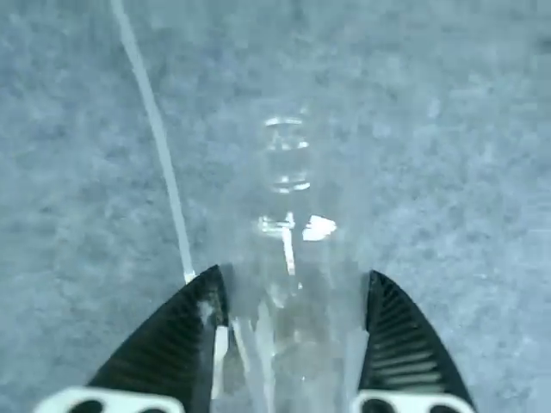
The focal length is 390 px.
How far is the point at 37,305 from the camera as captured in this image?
0.504ft

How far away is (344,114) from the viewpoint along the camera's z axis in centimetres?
12.8

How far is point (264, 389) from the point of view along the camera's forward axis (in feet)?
0.521

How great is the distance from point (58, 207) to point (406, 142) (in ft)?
0.408

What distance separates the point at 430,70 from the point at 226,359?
0.423 ft

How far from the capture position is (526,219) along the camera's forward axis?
141mm

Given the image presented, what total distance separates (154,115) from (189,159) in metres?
0.018

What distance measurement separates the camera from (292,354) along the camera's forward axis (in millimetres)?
151

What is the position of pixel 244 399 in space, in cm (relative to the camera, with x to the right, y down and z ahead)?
(-1.7, 8.2, 16.5)

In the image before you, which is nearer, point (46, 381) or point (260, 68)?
point (260, 68)

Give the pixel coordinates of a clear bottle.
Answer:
[287, 198]

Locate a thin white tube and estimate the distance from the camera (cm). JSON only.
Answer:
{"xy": [158, 146], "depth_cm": 13.2}

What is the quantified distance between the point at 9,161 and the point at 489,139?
0.164 m

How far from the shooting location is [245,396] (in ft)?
0.537

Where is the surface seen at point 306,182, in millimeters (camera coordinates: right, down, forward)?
(7, -8, 133)

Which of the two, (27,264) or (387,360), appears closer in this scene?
(387,360)

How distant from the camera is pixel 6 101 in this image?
5.00 inches

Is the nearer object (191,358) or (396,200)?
(191,358)

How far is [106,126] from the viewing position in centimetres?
13.0
